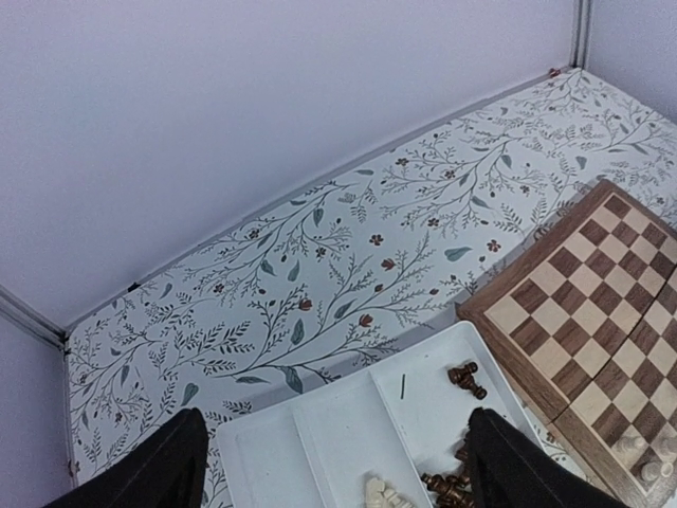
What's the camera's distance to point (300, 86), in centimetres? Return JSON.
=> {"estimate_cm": 44.6}
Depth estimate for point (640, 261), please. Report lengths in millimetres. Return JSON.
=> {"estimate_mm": 299}
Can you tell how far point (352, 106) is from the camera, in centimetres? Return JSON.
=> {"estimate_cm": 50.0}
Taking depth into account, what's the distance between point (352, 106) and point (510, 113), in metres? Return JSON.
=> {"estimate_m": 0.270}
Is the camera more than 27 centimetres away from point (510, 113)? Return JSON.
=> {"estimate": true}
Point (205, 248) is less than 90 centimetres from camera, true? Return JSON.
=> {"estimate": true}
